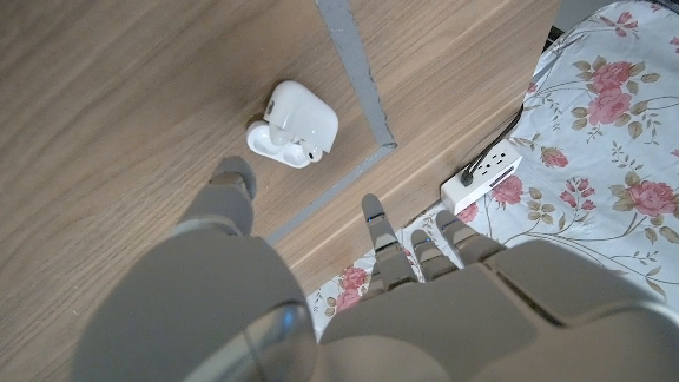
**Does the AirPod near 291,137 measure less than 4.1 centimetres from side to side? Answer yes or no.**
No

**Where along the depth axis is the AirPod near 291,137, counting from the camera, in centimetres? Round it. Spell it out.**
Eighteen centimetres

